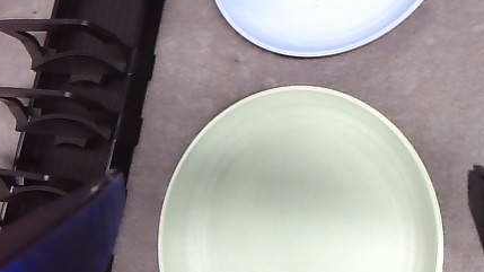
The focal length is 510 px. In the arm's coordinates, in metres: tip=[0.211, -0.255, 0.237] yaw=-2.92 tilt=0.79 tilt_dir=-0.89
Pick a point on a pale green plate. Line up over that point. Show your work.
Pale green plate: pixel (300, 230)
Spot straight below the gripper: (445, 228)
Offset right in the image ≈ -0.097 m
Offset up in the image ≈ 0.001 m
Image right, in the arm's axes = (cos(yaw), sin(yaw)) = (cos(-2.92), sin(-2.92)) = (-0.976, -0.220)
Image up, in the arm's axes = (-sin(yaw), cos(yaw)) = (0.220, -0.976)
Move = offset right * image right + offset up * image up = -0.097 * (-0.976, -0.220) + 0.001 * (0.220, -0.976) = (0.095, 0.020) m
New position = tip + move = (0.211, -0.255) + (0.095, 0.020) = (0.306, -0.235) m
Length of the move = sqrt(0.095^2 + 0.020^2) = 0.097 m
Lined up already (within 0.02 m)? 0.097 >= 0.02, so no
